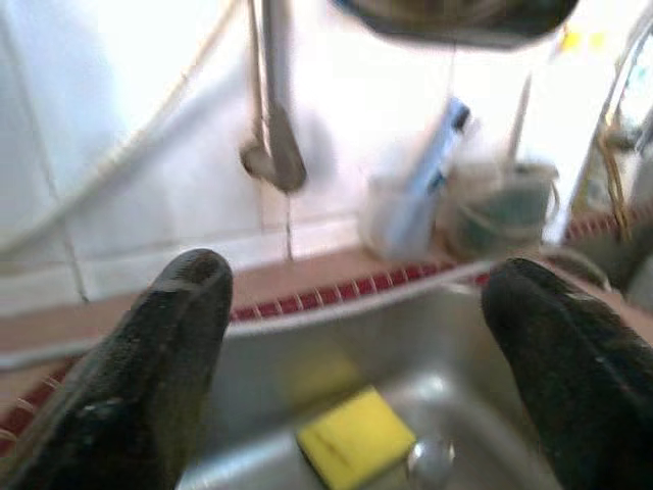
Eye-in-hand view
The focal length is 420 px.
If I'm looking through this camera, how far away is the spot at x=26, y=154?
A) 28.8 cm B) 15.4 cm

A

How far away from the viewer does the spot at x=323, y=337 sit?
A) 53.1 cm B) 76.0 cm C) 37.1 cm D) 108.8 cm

C

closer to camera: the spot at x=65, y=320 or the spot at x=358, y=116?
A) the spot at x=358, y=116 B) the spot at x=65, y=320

B

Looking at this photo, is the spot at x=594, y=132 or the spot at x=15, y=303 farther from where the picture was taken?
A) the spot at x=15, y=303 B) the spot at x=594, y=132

B

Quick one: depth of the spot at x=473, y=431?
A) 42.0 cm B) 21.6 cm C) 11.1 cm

A

